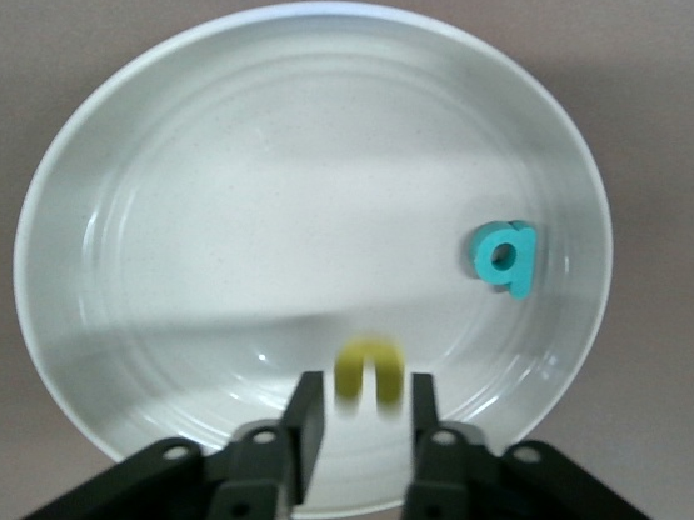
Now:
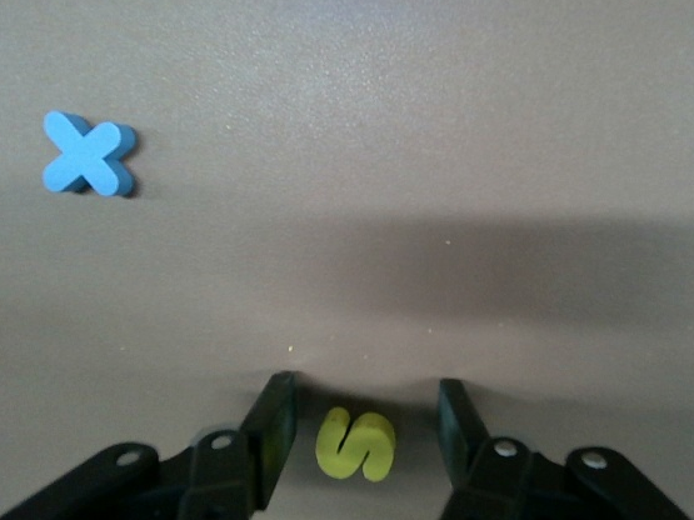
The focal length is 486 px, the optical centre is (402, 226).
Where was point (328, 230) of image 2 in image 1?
out of view
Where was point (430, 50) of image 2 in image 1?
out of view
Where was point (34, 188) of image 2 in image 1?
out of view
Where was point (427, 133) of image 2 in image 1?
out of view
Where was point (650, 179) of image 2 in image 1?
out of view
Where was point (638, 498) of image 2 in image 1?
on the gripper
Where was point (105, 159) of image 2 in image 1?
out of view
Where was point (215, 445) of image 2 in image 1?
on the gripper
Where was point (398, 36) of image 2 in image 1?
out of view
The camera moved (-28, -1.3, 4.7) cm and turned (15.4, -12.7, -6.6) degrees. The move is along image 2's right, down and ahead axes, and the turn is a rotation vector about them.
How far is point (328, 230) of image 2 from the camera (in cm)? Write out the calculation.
Match in image 1: out of view, so can't triangulate
Depth by eye ≈ 14.9 cm
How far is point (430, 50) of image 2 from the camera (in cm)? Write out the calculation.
Match in image 1: out of view, so can't triangulate
Depth by eye ≈ 14.0 cm
